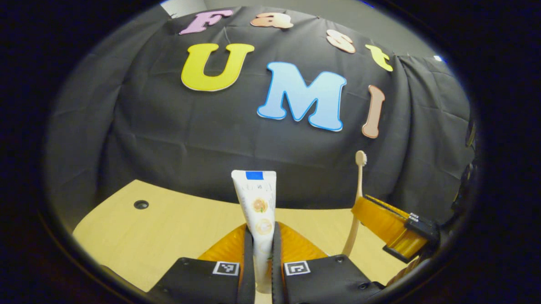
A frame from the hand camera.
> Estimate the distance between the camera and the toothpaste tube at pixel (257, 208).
0.098 metres
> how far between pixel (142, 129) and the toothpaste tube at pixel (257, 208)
0.816 metres
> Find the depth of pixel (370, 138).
0.691 metres
